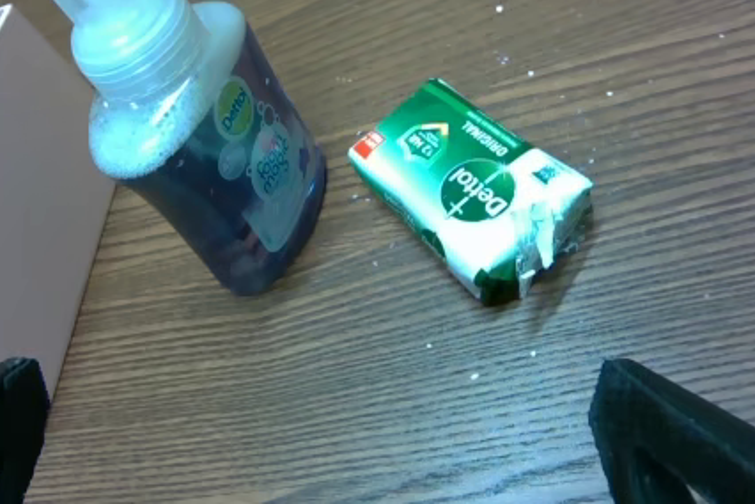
Operator: If the pump bottle located at x=227, y=169 were pushed directly toward the centre of the photo, which way would it move in the image, right or left?
Robot: right
Operator: If the green soap packet located at x=468, y=185 and the pump bottle located at x=227, y=169 were both pushed leftward across the camera's view, which of the green soap packet located at x=468, y=185 or the pump bottle located at x=227, y=169 would be in the lead?
Robot: the pump bottle
